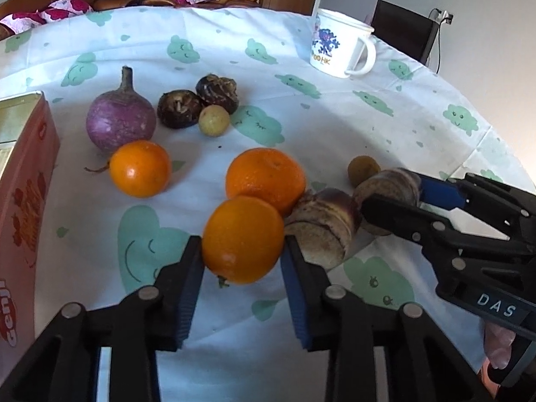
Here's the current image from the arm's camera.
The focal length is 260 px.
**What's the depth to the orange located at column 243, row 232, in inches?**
4.0 in

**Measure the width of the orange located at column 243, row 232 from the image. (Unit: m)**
0.033 m

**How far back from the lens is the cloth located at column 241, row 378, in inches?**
3.6 in

